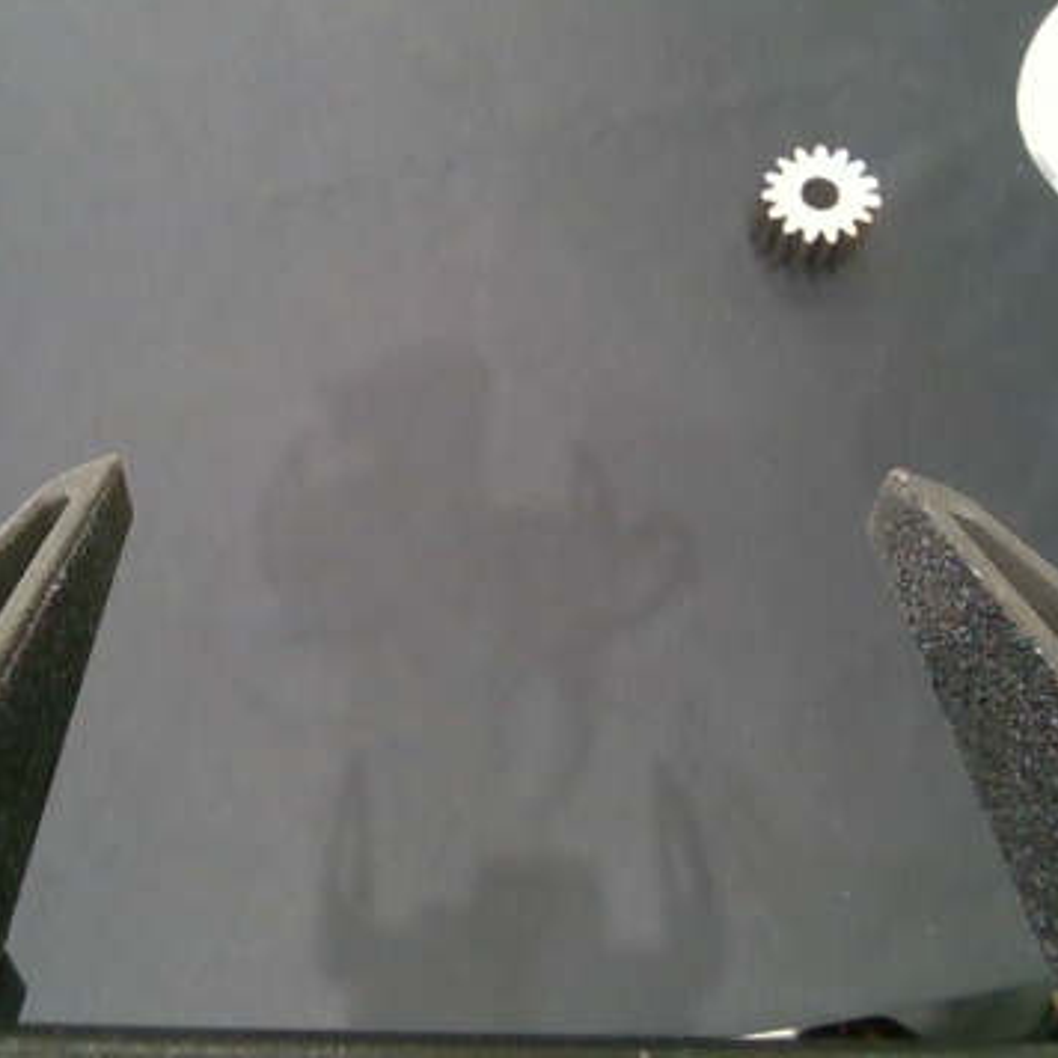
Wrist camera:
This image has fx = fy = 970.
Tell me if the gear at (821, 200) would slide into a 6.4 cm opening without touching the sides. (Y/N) Y
